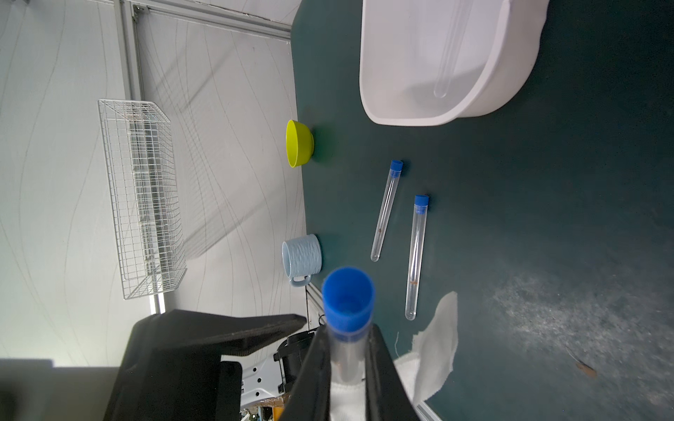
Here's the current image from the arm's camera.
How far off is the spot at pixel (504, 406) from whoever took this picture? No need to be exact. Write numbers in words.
two hundred eighteen millimetres
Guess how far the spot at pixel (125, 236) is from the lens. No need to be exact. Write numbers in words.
five hundred fifty-four millimetres
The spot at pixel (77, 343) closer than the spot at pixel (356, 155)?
no
